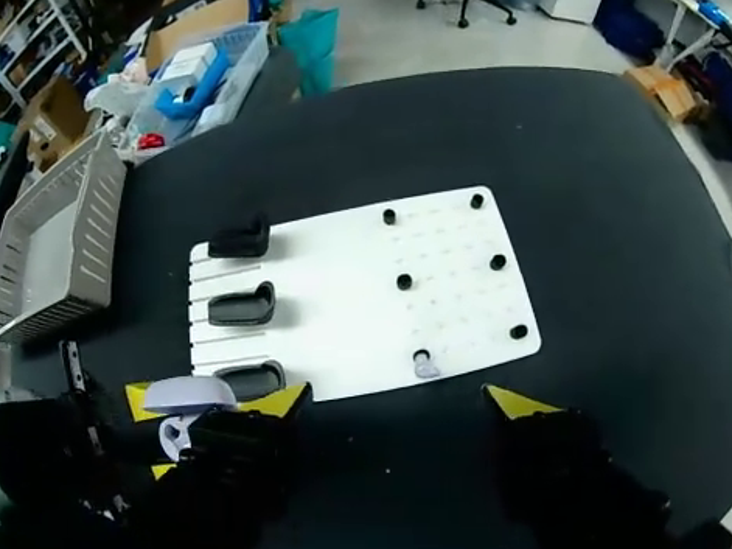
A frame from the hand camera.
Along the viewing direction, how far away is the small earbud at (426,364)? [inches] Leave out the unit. 8.3
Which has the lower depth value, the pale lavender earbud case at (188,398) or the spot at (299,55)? pale lavender earbud case at (188,398)
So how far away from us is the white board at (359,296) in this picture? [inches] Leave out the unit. 10.5
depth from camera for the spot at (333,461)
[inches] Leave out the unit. 9.1
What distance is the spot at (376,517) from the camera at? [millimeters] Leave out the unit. 212
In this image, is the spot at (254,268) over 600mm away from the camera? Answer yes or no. no
